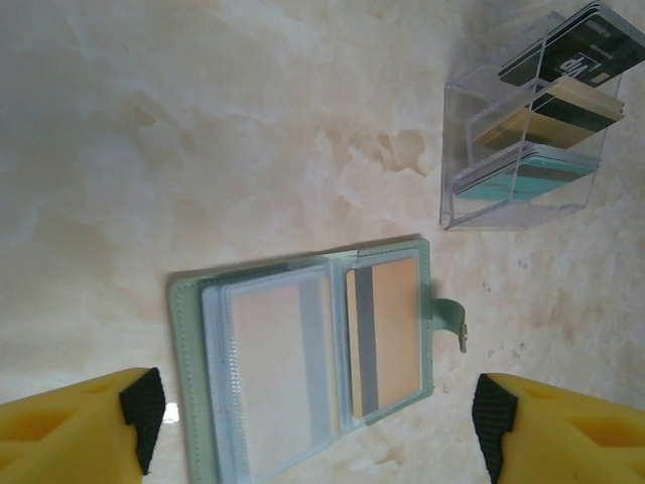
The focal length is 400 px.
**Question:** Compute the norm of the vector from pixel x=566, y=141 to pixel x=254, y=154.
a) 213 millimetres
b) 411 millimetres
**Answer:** a

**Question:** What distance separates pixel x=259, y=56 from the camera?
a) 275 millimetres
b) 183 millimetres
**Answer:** b

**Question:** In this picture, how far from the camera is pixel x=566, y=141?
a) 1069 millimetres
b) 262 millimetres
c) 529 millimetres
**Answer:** b

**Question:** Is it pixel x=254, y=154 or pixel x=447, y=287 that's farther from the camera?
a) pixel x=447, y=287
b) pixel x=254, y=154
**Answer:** a

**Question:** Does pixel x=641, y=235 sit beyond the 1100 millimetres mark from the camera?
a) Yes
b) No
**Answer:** b

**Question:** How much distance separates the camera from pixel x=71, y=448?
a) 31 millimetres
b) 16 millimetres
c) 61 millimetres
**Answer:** c

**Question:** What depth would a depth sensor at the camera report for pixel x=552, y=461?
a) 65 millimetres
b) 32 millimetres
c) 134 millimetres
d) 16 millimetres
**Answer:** a

